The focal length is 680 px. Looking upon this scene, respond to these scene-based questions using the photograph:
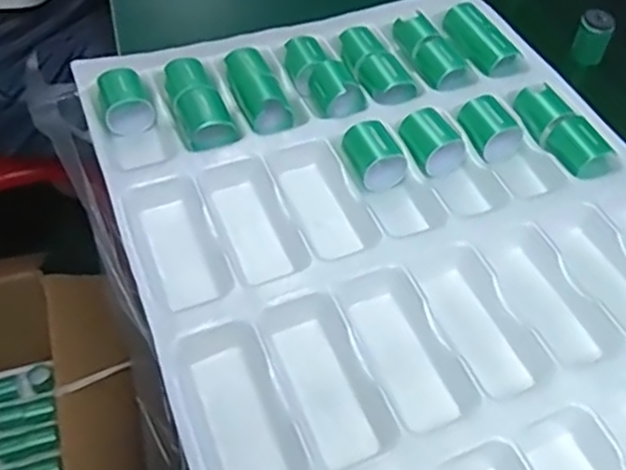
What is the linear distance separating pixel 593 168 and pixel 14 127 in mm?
643

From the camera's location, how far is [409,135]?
432 mm

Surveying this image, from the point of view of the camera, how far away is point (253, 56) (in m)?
0.470

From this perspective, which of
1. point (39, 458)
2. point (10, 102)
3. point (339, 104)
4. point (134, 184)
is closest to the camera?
point (134, 184)

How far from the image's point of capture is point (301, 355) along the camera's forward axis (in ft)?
1.182

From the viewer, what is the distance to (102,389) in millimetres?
765

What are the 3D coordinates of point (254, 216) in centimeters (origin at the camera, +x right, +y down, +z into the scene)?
(-3.5, -1.1, 41.3)

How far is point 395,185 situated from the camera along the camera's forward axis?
1.406 ft

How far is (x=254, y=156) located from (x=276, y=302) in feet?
0.348

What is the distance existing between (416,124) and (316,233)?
9.5 cm

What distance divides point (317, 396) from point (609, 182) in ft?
0.735

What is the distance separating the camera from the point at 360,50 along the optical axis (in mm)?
476

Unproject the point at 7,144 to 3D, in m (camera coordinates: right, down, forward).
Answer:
(-0.355, -0.106, 0.816)

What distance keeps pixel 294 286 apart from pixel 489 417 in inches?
4.72

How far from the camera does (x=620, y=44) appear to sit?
1.495 meters

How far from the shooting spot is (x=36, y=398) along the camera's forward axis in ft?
3.061

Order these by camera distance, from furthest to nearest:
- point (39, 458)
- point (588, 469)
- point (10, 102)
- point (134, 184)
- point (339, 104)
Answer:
point (39, 458) > point (10, 102) > point (339, 104) > point (134, 184) > point (588, 469)

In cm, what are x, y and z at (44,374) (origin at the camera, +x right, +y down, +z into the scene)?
(-36.4, 18.9, 95.6)

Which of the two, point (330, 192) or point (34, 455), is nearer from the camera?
point (330, 192)

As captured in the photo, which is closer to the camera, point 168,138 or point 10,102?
point 168,138

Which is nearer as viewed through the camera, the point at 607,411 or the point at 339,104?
the point at 607,411

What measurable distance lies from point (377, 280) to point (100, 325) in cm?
63.3

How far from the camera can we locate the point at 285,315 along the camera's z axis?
1.185 feet
